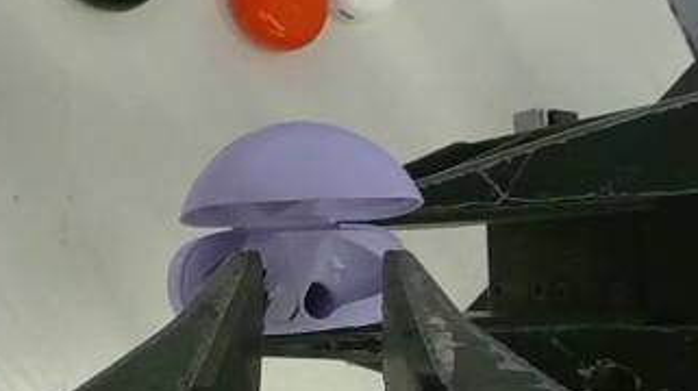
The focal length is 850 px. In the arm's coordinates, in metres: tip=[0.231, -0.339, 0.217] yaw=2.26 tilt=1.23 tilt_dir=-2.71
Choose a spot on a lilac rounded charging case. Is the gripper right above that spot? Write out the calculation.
Lilac rounded charging case: pixel (298, 187)
Where the gripper would land: (1, 333)
Error right in the image ≈ -0.004 m
Error up in the image ≈ 0.015 m
Image right, in the arm's axes = (cos(yaw), sin(yaw)) = (cos(2.26), sin(2.26)) = (-0.636, 0.772)
Image up, in the arm's axes = (-sin(yaw), cos(yaw)) = (-0.772, -0.636)
Move = error right · image right + error up · image up = -0.004 · (-0.636, 0.772) + 0.015 · (-0.772, -0.636) = (-0.009, -0.013) m
New position = tip + move = (0.231, -0.339) + (-0.009, -0.013) = (0.222, -0.352) m
Distance to move = √((-0.009)² + (-0.013)²) = 0.016 m
Lined up (within 0.02 m)? 0.016 < 0.02, so yes
